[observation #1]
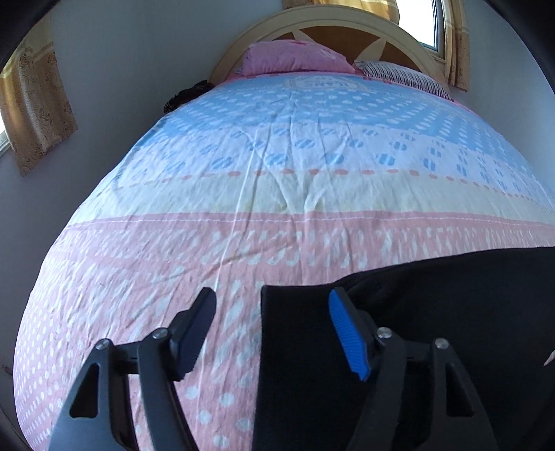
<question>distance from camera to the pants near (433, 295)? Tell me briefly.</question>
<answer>I'd say 11.5 centimeters.</answer>
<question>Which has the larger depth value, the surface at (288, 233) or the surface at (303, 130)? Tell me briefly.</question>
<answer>I think the surface at (303, 130).</answer>
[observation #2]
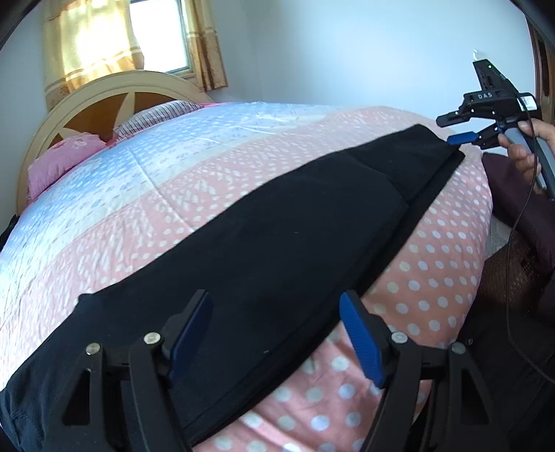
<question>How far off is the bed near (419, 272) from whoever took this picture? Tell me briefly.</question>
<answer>It's roughly 16.0 centimeters from the lens.</answer>
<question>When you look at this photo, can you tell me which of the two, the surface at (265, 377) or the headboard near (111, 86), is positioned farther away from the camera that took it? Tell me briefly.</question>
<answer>The headboard near (111, 86) is deeper.</answer>
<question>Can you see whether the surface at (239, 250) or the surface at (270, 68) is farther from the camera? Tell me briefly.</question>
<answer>I'd go with the surface at (270, 68).</answer>
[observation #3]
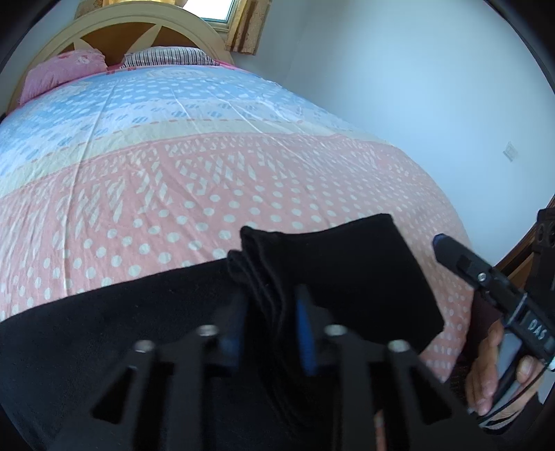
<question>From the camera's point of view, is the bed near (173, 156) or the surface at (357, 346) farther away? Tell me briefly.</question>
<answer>Looks like the bed near (173, 156).</answer>
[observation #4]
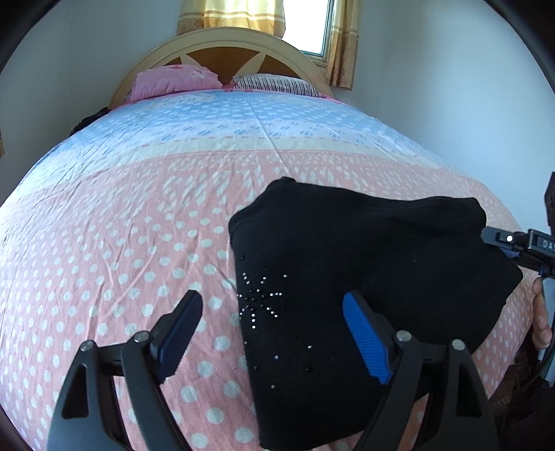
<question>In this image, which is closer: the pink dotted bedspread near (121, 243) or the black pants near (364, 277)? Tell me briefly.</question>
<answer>The black pants is the nearer one.</answer>
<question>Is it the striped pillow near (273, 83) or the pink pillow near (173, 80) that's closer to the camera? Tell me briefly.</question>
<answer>The nearer one is the pink pillow.</answer>
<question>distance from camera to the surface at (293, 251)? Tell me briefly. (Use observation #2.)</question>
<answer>I'd say 17.8 centimeters.</answer>
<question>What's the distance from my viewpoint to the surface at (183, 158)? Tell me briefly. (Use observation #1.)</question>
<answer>Close to 28.8 centimeters.</answer>
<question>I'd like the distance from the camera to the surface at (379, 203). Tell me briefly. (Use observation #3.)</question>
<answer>26.8 centimeters from the camera.</answer>
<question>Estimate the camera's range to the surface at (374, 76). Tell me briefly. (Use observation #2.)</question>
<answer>Looks like 118.6 centimeters.</answer>
